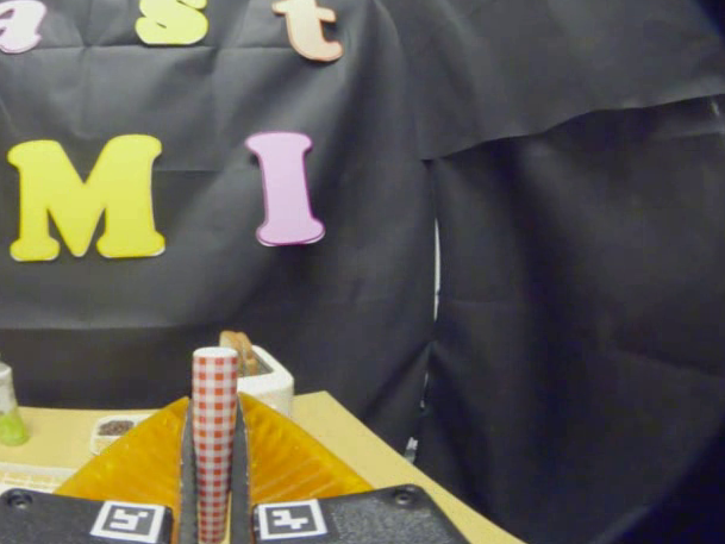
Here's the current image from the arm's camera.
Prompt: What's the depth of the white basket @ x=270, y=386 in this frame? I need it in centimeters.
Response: 50.8 centimeters

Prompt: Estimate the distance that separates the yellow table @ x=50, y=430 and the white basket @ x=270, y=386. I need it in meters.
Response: 0.435 meters

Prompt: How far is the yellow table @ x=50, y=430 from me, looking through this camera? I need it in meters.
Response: 0.464 meters

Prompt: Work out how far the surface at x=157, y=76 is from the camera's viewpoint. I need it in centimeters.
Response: 68.6 centimeters

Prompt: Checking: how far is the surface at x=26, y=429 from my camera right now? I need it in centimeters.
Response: 41.4 centimeters

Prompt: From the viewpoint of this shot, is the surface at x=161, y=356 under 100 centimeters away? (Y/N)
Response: Y

